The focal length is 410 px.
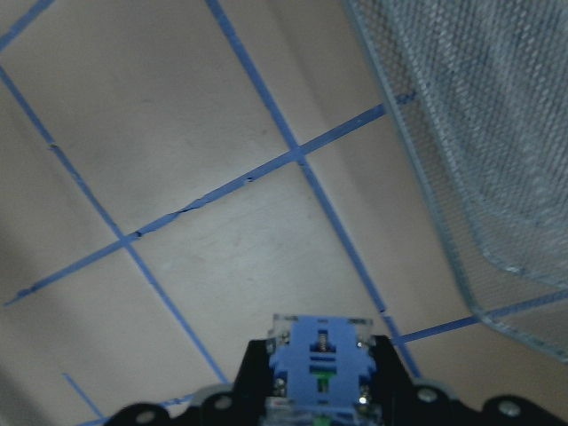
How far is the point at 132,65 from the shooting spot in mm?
394

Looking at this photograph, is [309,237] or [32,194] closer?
[309,237]

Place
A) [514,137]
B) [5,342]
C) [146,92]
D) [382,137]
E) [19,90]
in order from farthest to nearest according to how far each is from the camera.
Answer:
1. [5,342]
2. [19,90]
3. [146,92]
4. [382,137]
5. [514,137]

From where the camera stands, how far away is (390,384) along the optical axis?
0.12 meters

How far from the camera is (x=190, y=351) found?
54.2cm

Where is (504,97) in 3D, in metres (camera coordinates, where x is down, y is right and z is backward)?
(-0.091, 0.172, -0.324)

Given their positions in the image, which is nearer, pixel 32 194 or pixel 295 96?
pixel 295 96

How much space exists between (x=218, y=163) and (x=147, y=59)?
11.7cm

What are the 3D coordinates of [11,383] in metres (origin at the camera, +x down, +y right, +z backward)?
(0.278, -0.446, -0.665)

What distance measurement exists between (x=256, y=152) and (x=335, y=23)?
135 mm

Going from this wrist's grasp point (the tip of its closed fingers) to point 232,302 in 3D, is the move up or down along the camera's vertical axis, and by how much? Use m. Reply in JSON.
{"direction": "down", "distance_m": 0.048}

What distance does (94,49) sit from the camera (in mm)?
396

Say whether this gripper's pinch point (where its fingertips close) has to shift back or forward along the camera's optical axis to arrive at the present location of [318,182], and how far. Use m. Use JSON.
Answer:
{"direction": "forward", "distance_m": 0.243}

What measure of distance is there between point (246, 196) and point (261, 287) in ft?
0.37

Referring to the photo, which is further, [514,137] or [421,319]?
[421,319]

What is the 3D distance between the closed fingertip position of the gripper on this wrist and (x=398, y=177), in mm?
258

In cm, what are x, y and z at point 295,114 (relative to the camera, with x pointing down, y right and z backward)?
(-9.0, 0.8, -38.0)

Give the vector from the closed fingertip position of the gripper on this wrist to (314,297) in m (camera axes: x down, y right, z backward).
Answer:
(0.037, 0.020, -0.301)

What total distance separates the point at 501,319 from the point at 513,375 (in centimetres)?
7.8

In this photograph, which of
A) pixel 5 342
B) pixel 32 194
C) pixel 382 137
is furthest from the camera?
pixel 5 342

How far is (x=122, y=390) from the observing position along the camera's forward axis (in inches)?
23.92

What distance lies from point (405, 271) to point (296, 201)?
132 mm

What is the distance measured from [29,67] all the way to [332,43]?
0.31 meters

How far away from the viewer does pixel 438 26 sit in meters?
0.32

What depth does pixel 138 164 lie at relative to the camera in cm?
44.0

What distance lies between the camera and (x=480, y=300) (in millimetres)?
417

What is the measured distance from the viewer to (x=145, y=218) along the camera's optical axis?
18.39 inches
